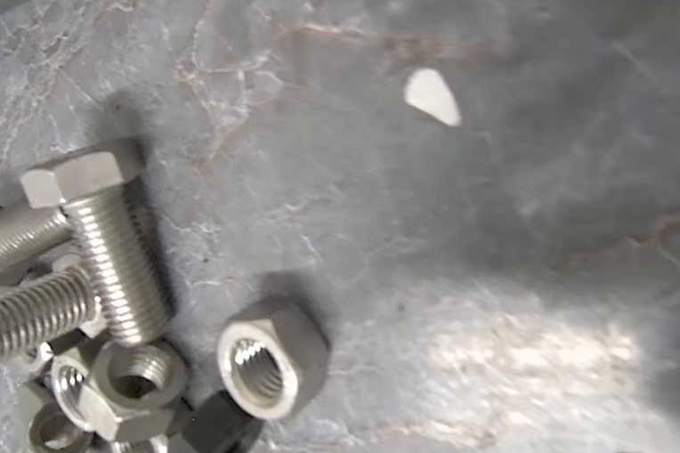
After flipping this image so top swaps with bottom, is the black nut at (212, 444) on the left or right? Left.
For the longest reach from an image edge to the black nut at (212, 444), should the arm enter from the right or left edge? Right.
